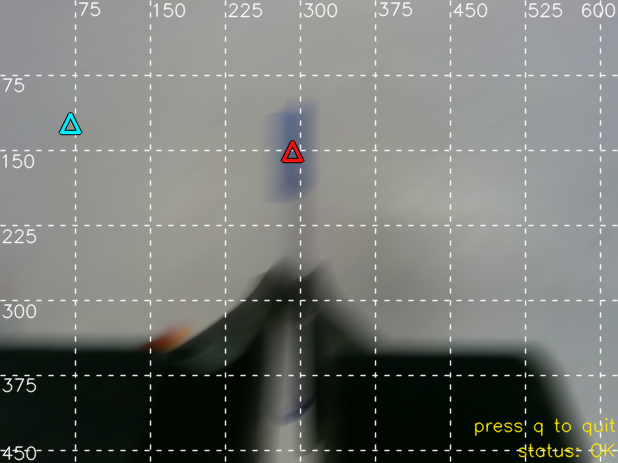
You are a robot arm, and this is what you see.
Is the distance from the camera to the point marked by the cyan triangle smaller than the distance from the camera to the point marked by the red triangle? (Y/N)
N.

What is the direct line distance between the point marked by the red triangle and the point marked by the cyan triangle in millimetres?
Looks like 314 millimeters.

